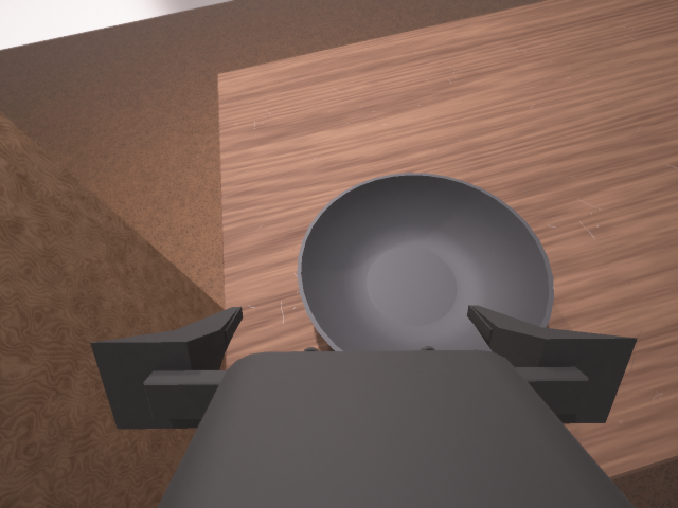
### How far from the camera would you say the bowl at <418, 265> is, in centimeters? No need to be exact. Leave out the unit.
25

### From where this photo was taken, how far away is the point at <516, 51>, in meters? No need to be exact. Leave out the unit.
0.44

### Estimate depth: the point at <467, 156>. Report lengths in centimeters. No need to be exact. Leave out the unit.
33

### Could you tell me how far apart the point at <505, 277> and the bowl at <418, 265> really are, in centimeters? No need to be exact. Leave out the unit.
7

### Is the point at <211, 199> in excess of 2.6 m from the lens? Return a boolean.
False

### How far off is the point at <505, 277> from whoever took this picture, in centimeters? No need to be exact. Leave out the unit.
22

